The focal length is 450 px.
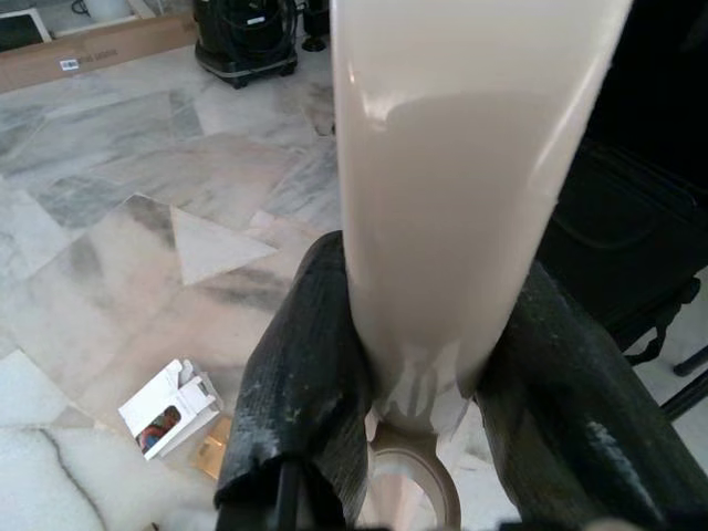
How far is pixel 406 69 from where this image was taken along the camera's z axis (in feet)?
0.213

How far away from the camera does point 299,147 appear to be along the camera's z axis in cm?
125.6

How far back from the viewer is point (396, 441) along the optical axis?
0.269 ft

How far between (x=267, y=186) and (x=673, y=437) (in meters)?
1.137

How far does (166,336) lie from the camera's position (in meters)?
0.889

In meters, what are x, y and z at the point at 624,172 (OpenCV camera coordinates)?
(0.526, -0.174, 0.875)

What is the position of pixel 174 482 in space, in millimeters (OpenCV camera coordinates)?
(-296, 362, 730)

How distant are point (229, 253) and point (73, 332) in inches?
13.54

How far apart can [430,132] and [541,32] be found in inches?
0.77

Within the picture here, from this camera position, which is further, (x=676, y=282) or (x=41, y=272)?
(x=41, y=272)

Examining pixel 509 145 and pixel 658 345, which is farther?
pixel 658 345

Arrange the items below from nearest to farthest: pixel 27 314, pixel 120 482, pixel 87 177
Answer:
pixel 120 482 < pixel 27 314 < pixel 87 177

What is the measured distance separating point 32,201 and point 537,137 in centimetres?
135.0

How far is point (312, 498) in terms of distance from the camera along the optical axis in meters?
0.079

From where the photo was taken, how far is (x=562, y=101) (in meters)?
0.066

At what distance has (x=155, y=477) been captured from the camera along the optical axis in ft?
2.416

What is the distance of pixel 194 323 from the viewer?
905mm

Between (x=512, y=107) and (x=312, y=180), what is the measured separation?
1.128m

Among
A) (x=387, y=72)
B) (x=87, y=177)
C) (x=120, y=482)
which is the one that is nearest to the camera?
(x=387, y=72)

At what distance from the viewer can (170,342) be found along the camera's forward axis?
88.0cm

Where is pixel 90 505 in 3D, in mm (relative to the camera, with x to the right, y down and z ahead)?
(-423, 389, 715)

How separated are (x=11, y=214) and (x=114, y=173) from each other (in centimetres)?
25.2

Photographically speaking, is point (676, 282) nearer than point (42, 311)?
Yes
